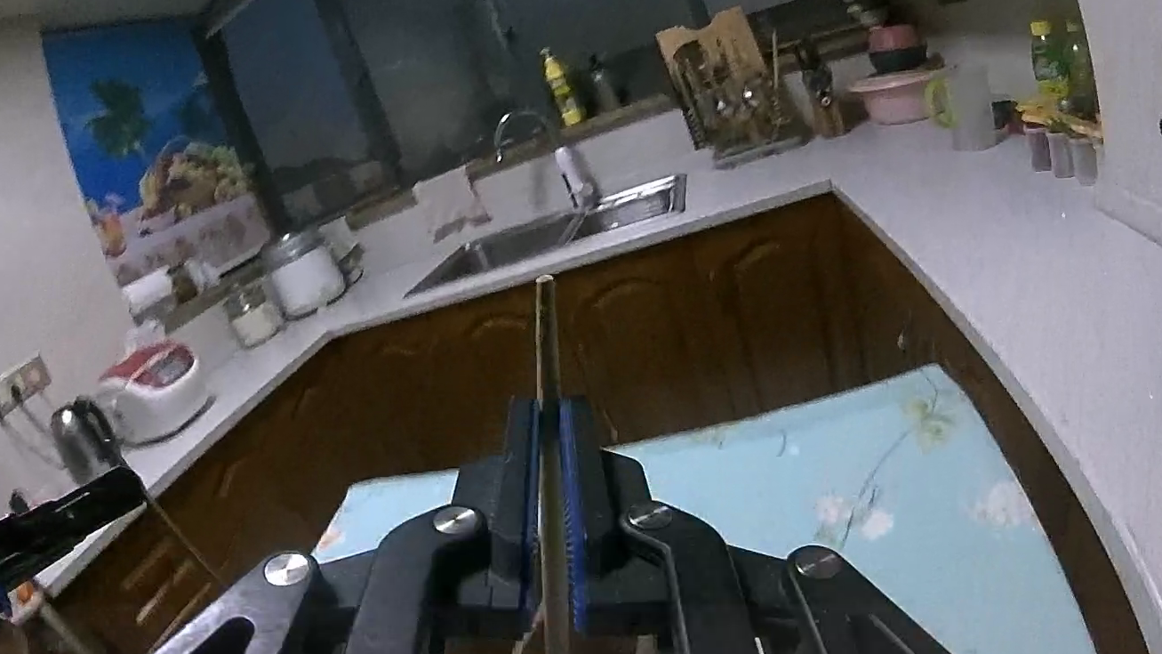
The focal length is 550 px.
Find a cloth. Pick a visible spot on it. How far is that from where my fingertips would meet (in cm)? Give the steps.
Where the fingertips would meet: pixel (546, 420), depth ~ 12.9 cm
Cloth: pixel (449, 202), depth ~ 192.1 cm
Forward = object depth - fingertip depth = 192.1 - 12.9 = 179.2 cm
Right of the fingertips ~ -33.0 cm
Down from the fingertips ~ -27.2 cm
Straight-line distance = sqrt(forward**2 + right**2 + down**2) = sqrt(179.2**2 + (-33.0)**2 + (-27.2)**2) = 184.2 cm
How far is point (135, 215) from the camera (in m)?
1.63
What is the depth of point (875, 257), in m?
0.87
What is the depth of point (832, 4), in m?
1.48
